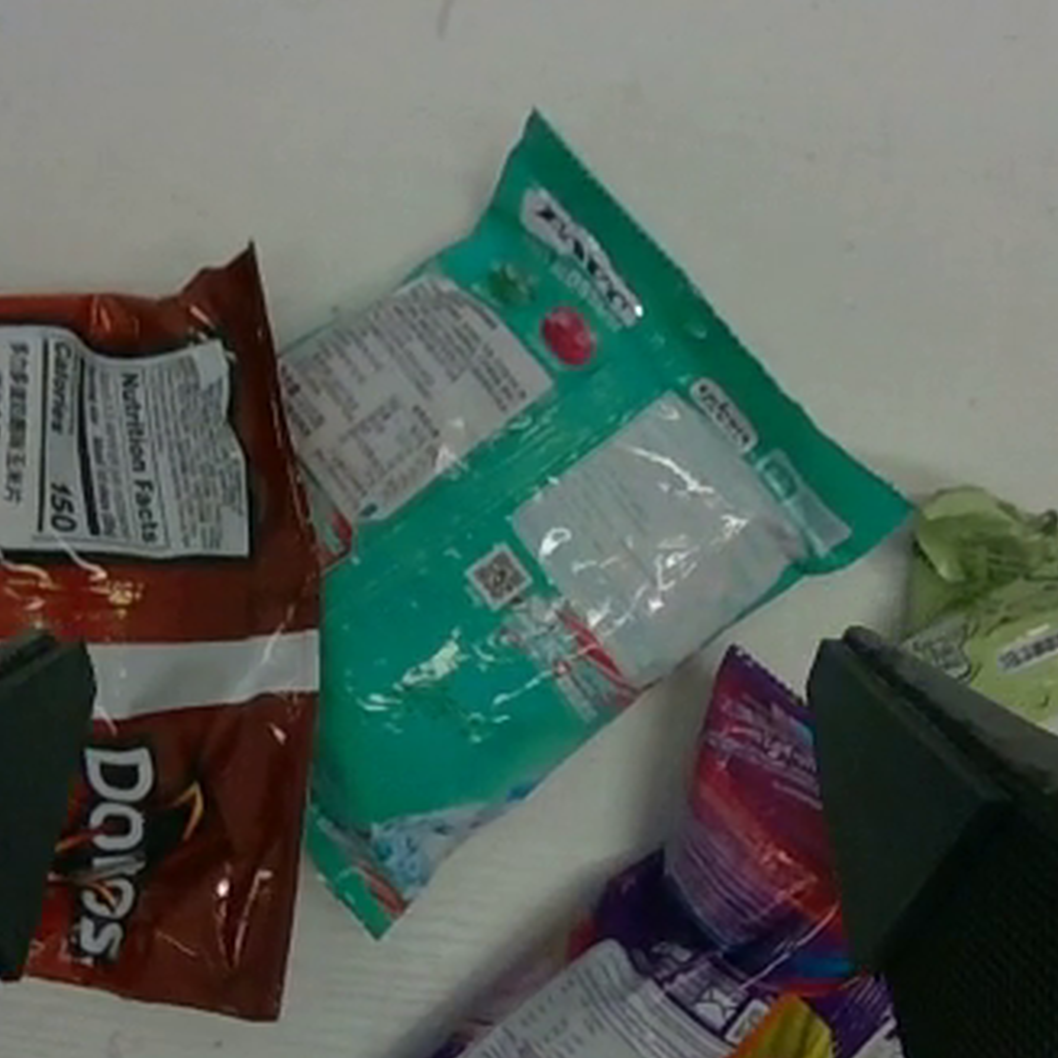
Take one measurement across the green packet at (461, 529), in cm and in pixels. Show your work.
Real size ~ 12.1 cm
Opposite edges: (292, 351), (627, 704)
Size in the image = sqrt((627 - 292)**2 + (704 - 351)**2) = 487 px
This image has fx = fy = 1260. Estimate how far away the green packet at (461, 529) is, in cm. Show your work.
Depth = focal length * real size / size in the image = 1260 * 12.1 / 487 = 31.3 cm
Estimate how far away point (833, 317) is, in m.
0.358
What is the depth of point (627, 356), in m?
0.311
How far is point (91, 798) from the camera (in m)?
0.253
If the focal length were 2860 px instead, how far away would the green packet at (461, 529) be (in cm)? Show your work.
Depth = focal length * real size / size in the image = 2860 * 12.1 / 487 = 71.1 cm
